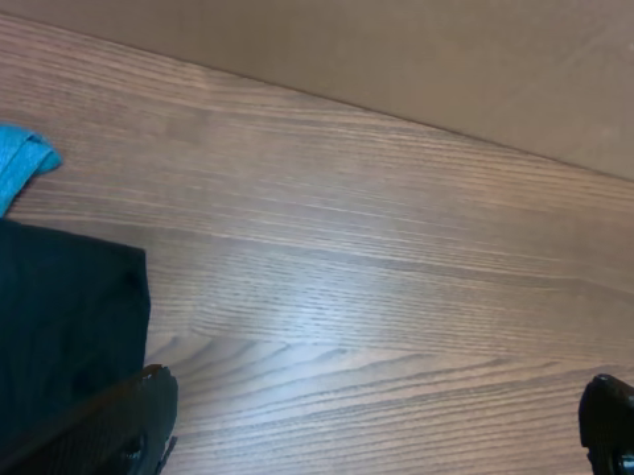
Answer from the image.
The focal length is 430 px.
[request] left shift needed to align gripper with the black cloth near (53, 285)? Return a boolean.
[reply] True
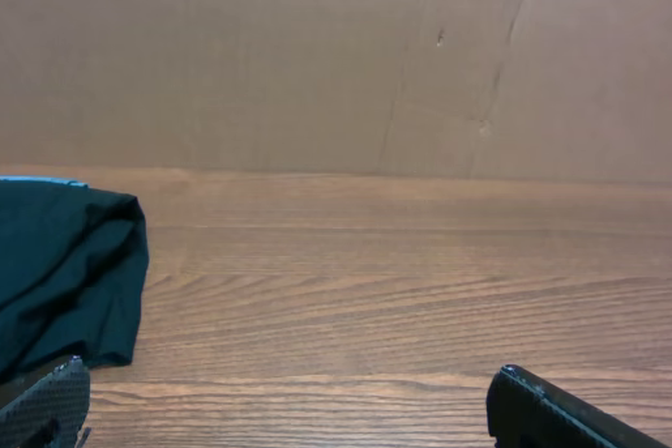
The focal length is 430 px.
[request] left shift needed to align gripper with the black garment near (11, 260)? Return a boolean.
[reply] True
